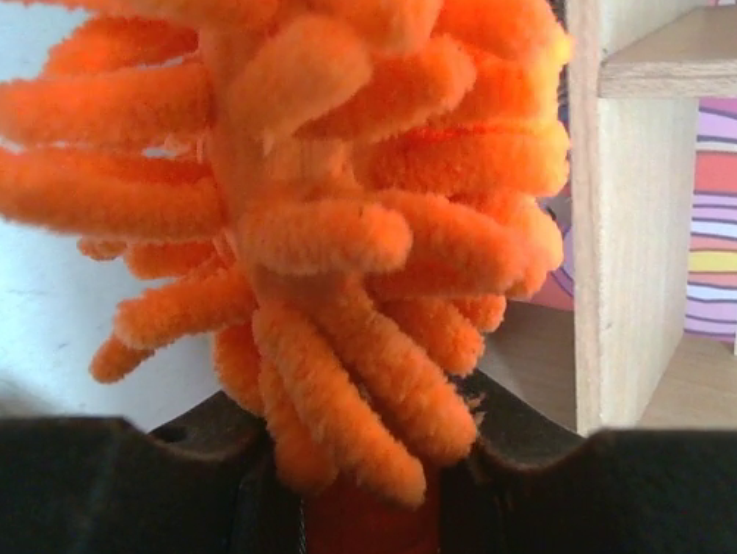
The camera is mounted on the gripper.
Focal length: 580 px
Quick one: depth of pixel 451,275?
A) 131 mm
B) 75 mm
B

Can you tell how far pixel 610,247 is from the camera?
A) 48 mm
B) 459 mm
C) 217 mm
D) 102 mm
C

Which is the more distant of pixel 467,279 and pixel 75,353?
A) pixel 467,279
B) pixel 75,353
B

What depth would a depth sensor at the camera report for pixel 141,69?
A) 206 mm
B) 42 mm
C) 121 mm
D) 71 mm
D

Estimate the camera's range to pixel 279,381.
A) 81 mm
B) 56 mm
C) 39 mm
A

camera to pixel 376,232 distance pls
A) 145 mm
B) 67 mm
C) 14 mm
D) 31 mm
B

